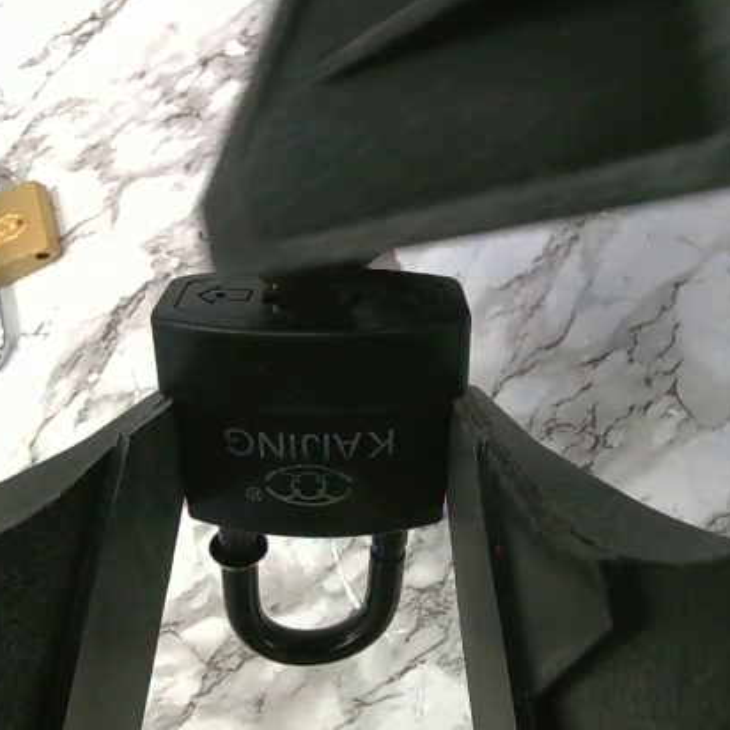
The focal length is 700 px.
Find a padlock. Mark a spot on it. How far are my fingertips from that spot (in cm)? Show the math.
Where the fingertips would meet: at (316, 400), depth ≈ 14.9 cm
Padlock: at (11, 229), depth ≈ 33.8 cm
Forward = object depth - fingertip depth = 33.8 - 14.9 = 18.9 cm
Right of the fingertips ≈ -15.8 cm
Down from the fingertips ≈ -6.0 cm
Total distance = sqrt(forward^2 + right^2 + down^2) = sqrt(18.9^2 + (-15.8)^2 + (-6.0)^2) = 25.4 cm
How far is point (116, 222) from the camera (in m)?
0.34
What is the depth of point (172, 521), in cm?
12.8
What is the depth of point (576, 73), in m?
0.07
